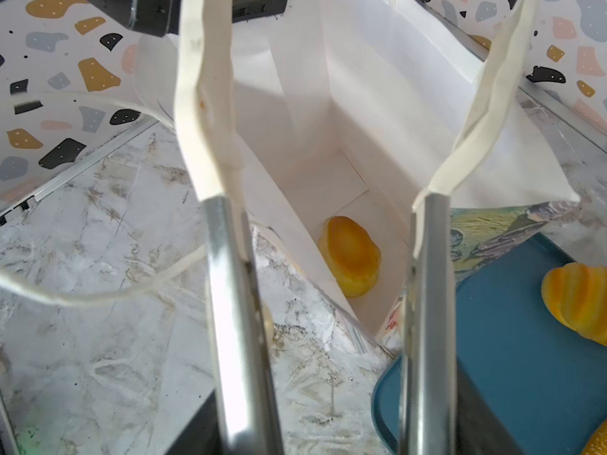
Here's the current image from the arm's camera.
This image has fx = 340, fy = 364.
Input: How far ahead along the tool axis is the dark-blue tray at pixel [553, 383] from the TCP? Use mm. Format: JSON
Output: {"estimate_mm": 153}
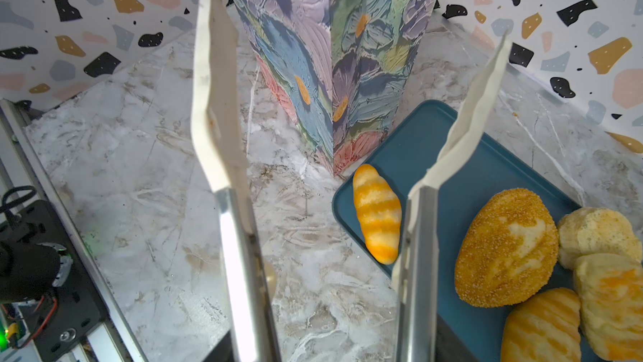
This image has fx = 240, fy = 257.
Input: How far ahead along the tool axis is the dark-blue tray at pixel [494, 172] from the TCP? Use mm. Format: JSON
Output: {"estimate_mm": 282}
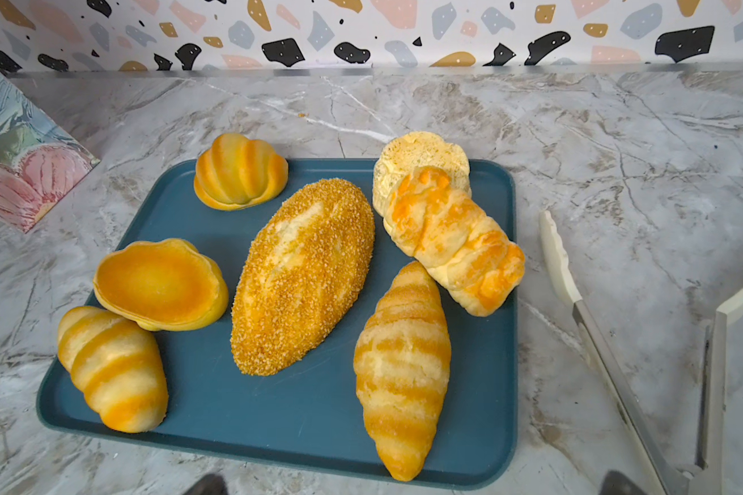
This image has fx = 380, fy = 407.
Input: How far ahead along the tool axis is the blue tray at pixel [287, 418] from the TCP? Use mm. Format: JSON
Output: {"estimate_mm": 147}
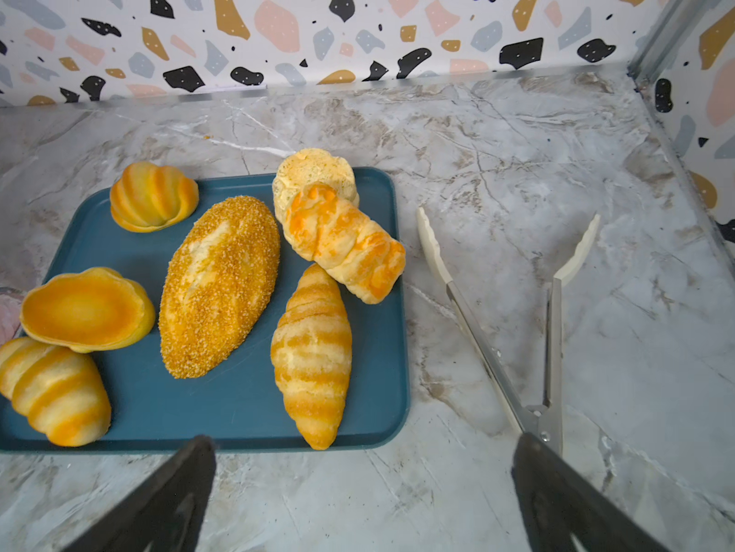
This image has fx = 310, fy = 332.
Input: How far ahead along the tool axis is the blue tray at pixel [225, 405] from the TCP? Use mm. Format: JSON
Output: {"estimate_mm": 133}
